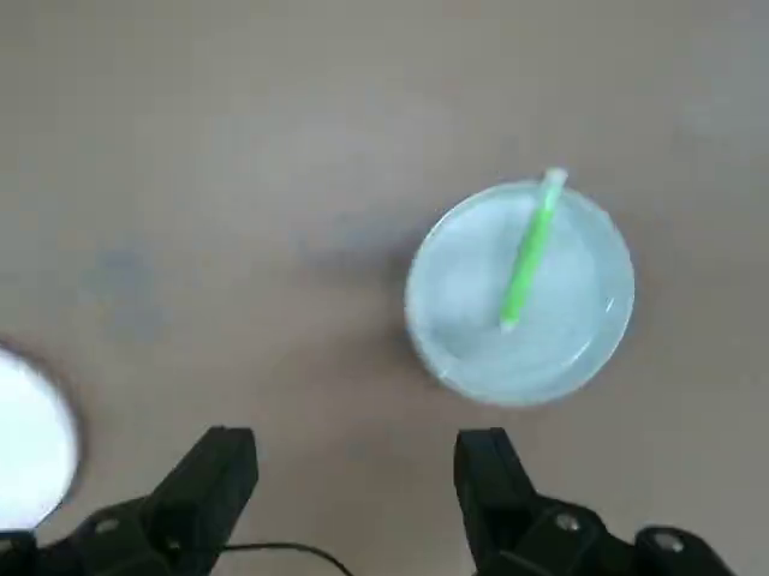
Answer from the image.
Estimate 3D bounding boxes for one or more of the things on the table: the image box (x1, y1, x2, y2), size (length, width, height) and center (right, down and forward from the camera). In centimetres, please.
white round plate: [405, 181, 634, 406], [18.1, 18.1, 1.8], [11.1, 0.8, 38.7] cm

